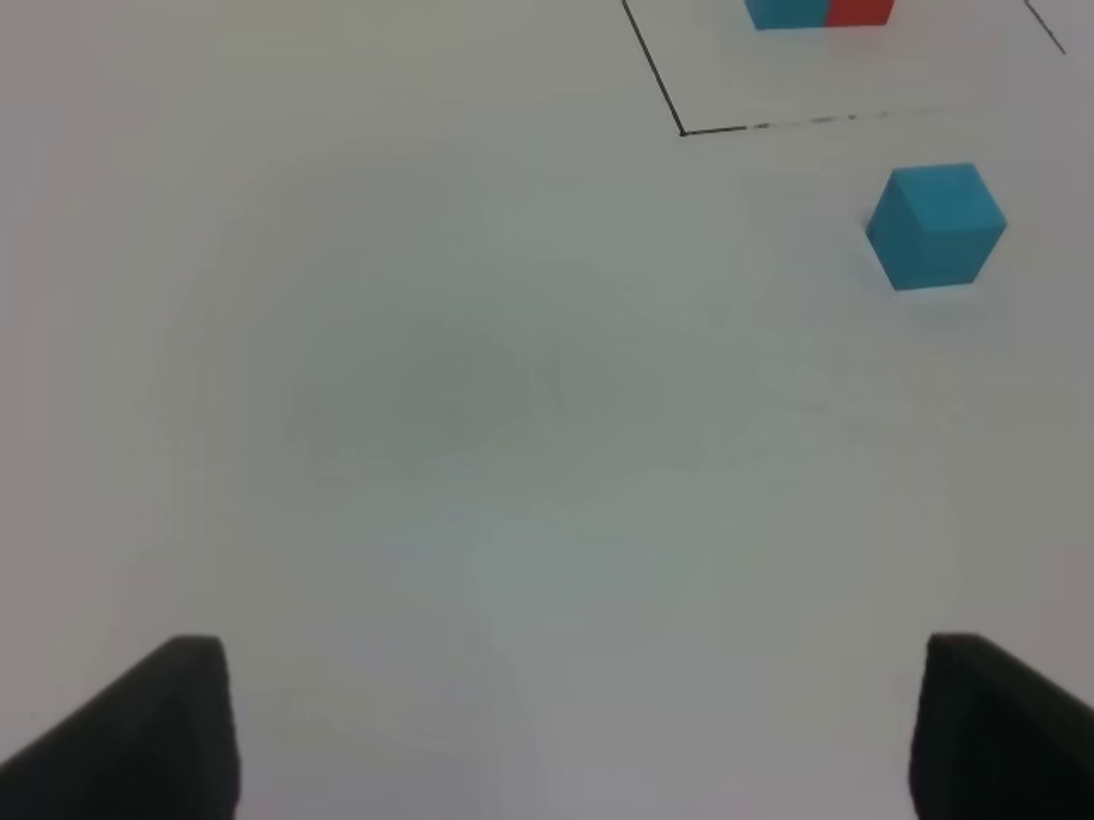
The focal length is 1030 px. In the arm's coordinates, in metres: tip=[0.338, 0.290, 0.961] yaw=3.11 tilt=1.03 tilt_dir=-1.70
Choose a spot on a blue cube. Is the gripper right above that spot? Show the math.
Blue cube: pixel (935, 224)
Going straight down, the gripper lands: below the image
Gap right in the image ≈ 0.188 m
Gap up in the image ≈ 0.275 m
Image right, in the arm's axes = (cos(yaw), sin(yaw)) = (cos(3.11), sin(3.11)) = (-1.000, 0.032)
Image up, in the arm's axes = (-sin(yaw), cos(yaw)) = (-0.032, -1.000)
Move = gap right * image right + gap up * image up = 0.188 * (-1.000, 0.032) + 0.275 * (-0.032, -1.000) = (-0.197, -0.269) m
Target = tip + move = (0.338, 0.290) + (-0.197, -0.269) = (0.141, 0.021) m
Distance to move = sqrt((-0.197)^2 + (-0.269)^2) = 0.333 m
Lined up (within 0.02 m)? 0.333 >= 0.02, so no
